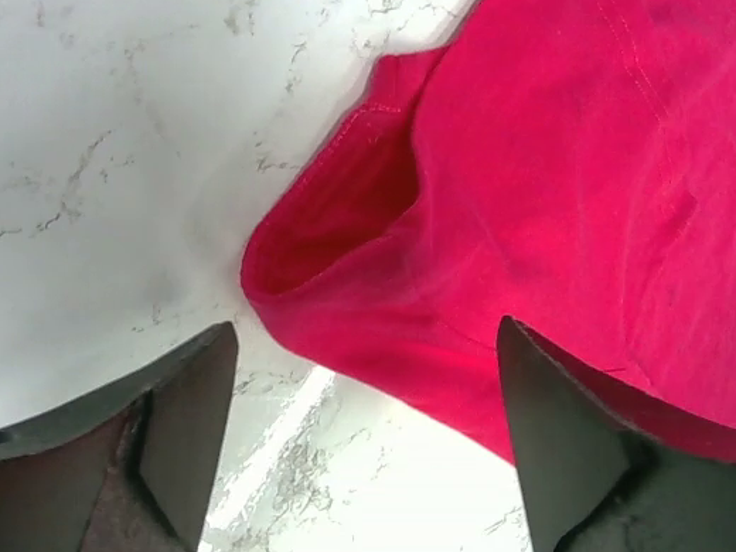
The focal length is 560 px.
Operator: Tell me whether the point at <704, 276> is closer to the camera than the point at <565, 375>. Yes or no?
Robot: no
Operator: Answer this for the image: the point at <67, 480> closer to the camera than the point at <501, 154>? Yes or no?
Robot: yes
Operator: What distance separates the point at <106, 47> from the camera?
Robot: 13.4cm
